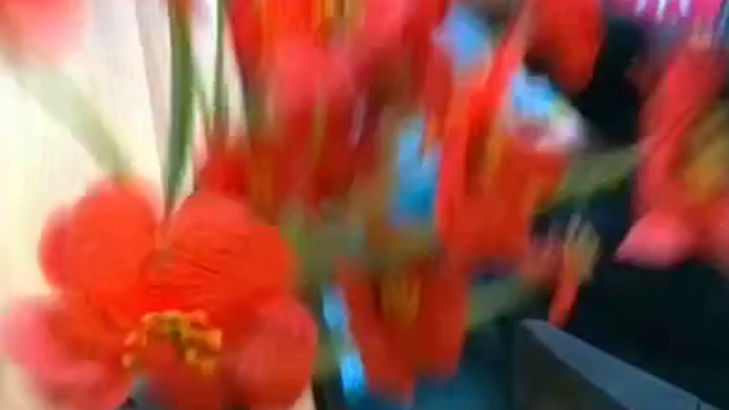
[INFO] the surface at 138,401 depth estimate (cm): 7
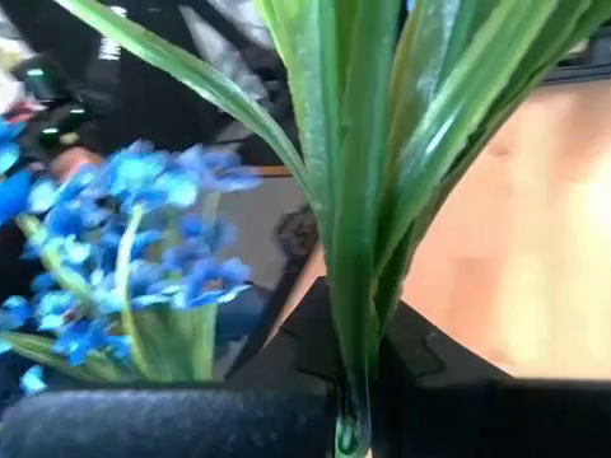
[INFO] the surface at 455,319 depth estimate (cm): 44
